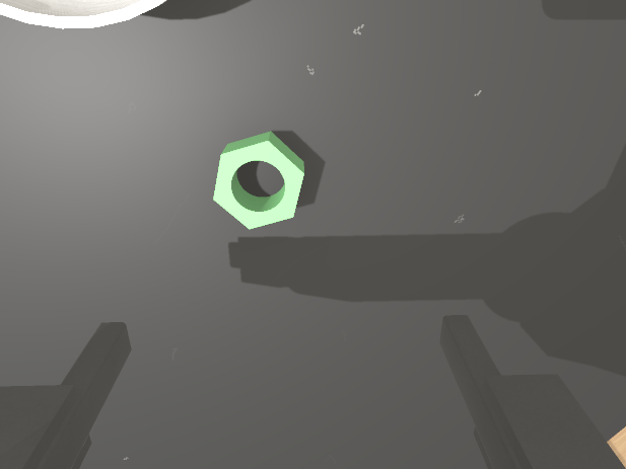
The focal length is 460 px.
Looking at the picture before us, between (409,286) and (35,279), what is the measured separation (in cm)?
17.4

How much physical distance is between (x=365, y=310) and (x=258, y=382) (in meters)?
0.070

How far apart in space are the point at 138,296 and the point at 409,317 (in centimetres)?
13.0

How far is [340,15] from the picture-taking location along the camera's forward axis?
0.169 m

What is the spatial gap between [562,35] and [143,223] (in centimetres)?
18.4

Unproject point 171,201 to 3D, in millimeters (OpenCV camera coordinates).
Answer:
(-61, -14, 197)

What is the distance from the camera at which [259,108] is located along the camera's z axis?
0.182 metres

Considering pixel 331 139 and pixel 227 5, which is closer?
pixel 227 5

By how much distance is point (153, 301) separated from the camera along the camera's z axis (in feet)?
0.714

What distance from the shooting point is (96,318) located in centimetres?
22.1

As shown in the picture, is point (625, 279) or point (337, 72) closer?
point (337, 72)

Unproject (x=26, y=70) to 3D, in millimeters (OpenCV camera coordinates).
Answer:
(-109, -62, 174)

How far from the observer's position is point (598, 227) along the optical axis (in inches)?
8.14

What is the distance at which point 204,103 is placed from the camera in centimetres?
18.0

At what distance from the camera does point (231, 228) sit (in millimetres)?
203

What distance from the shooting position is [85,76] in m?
0.175

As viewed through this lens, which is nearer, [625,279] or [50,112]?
[50,112]
